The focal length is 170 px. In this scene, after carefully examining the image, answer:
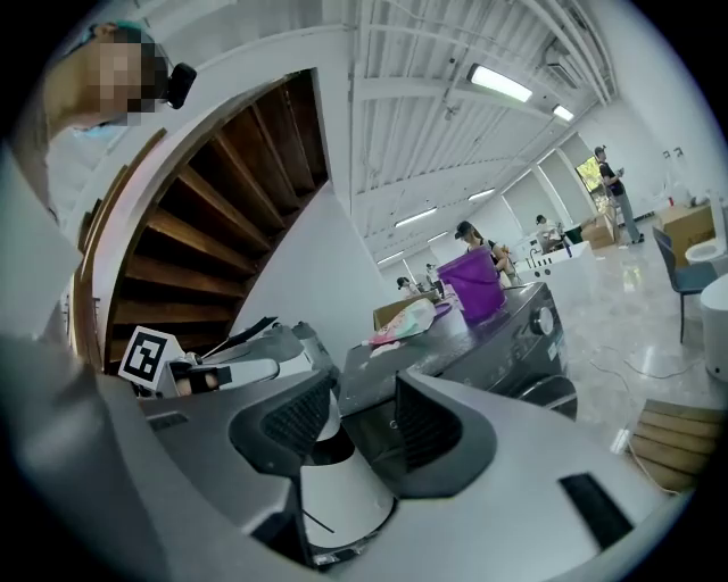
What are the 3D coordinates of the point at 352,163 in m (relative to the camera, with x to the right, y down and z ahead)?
(-0.139, -1.337, 1.554)

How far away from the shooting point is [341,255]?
5.788 ft

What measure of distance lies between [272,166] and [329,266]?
102.8cm

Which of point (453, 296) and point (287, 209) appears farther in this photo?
point (287, 209)

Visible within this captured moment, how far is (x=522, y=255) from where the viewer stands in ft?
12.571

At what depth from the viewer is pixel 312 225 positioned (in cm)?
174.0

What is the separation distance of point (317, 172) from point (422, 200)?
268.4 centimetres

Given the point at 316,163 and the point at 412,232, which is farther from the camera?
the point at 412,232

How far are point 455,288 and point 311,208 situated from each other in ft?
5.942

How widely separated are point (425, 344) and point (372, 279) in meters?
1.405

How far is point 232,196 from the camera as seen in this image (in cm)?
96.8

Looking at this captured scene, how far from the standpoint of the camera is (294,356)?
1.698 ft

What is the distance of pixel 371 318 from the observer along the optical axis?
1720 millimetres

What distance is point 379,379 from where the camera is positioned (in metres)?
0.352

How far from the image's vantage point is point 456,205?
159.76 inches

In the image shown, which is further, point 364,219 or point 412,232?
point 412,232

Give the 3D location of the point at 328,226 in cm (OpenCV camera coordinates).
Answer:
(-40.1, -69.6, 177.3)

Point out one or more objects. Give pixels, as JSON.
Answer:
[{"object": "round knob", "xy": [545, 323]}]
